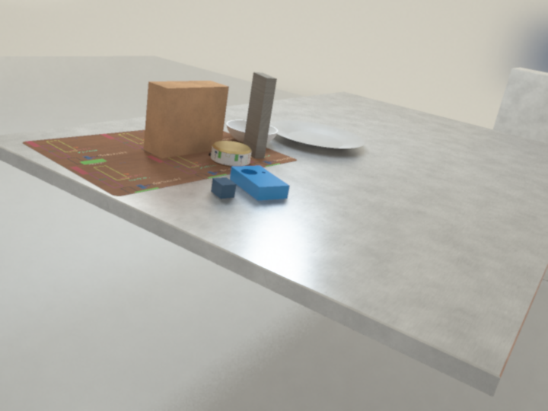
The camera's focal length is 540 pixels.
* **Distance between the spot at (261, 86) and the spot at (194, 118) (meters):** 0.162 m
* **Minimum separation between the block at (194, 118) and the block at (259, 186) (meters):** 0.154 m
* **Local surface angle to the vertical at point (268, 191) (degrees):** 0°
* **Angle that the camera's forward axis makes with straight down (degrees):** 69°
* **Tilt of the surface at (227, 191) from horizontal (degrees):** 90°
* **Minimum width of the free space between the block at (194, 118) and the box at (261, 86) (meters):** 0.053 m
